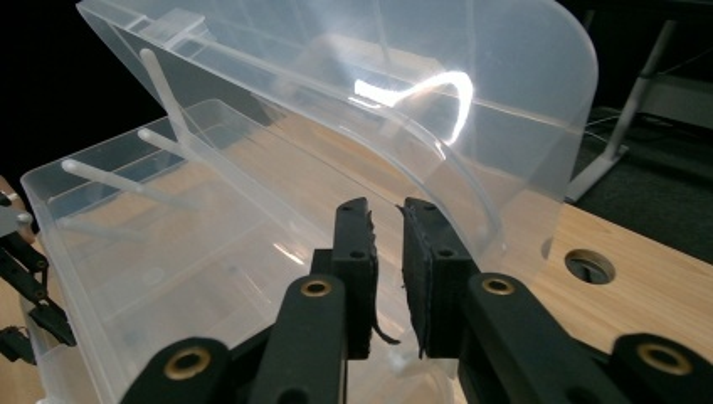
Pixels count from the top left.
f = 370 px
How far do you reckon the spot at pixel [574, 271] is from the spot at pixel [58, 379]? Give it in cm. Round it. roughly 47 cm
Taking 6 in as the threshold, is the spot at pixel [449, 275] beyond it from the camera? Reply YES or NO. NO
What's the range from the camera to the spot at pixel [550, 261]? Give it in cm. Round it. Approximately 40 cm.
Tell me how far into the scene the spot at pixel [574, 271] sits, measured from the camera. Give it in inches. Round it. I'd estimate 16 in.
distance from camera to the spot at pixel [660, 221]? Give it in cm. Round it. That's 130 cm.
